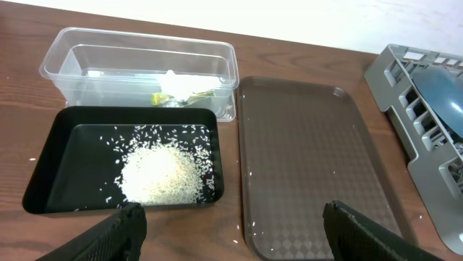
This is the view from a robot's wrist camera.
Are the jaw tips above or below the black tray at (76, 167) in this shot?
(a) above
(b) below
b
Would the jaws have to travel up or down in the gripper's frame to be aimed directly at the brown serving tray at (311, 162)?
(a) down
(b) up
a
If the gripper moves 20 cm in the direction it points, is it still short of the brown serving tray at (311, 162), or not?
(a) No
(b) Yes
b
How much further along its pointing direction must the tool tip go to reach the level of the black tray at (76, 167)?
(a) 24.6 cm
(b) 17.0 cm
a
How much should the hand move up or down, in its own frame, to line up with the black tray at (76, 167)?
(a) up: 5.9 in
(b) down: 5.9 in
b
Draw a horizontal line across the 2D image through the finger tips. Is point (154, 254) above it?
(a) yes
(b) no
b
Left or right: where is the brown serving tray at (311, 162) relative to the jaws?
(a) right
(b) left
a
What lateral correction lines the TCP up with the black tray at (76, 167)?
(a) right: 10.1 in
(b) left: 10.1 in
b
